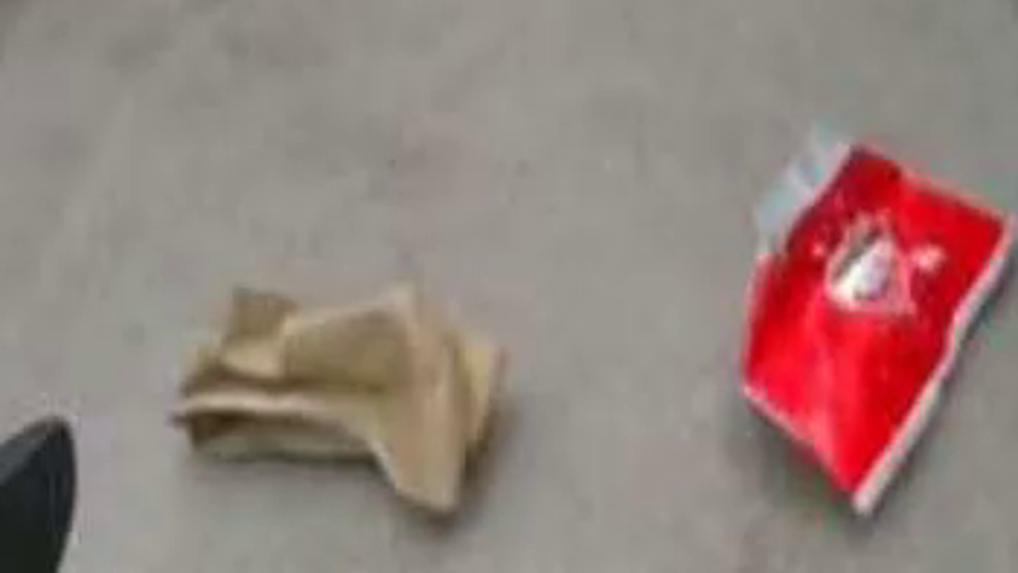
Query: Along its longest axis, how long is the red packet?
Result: 13.5 cm
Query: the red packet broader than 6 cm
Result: yes
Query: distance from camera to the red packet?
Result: 64.7 cm
